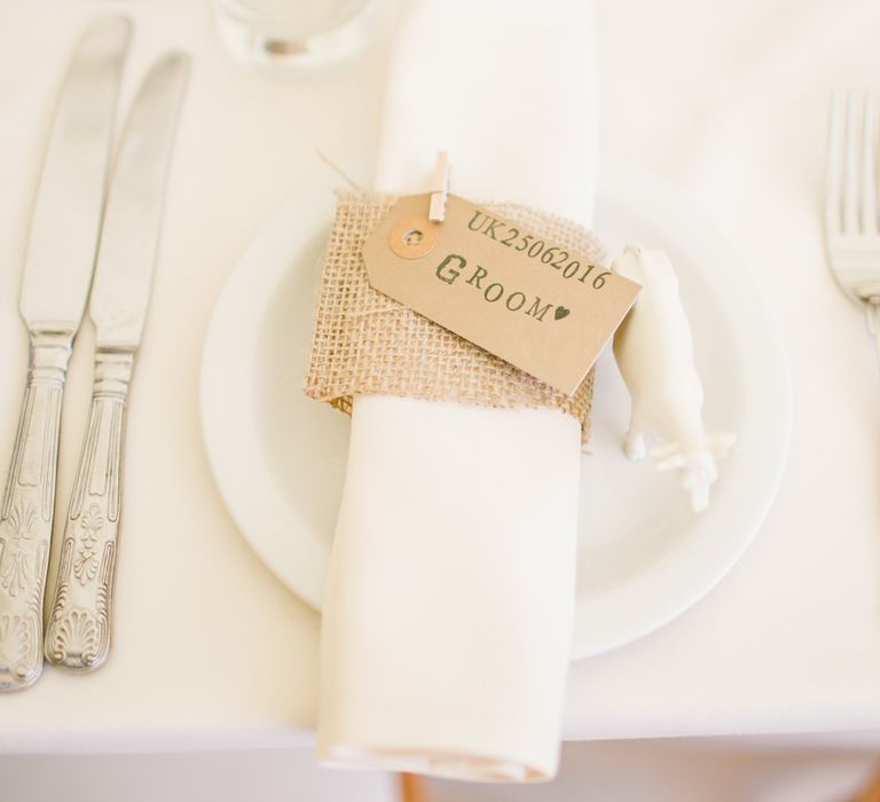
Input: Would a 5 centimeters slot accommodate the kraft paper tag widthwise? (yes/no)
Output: Yes
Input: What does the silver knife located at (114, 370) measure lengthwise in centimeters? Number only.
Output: 22.0
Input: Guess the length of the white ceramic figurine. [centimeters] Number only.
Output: 8.1
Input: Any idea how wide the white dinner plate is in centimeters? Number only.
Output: 19.7
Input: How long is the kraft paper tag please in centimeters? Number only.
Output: 7.9
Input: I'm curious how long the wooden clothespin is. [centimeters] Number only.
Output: 2.3
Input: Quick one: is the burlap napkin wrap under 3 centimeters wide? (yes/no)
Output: No
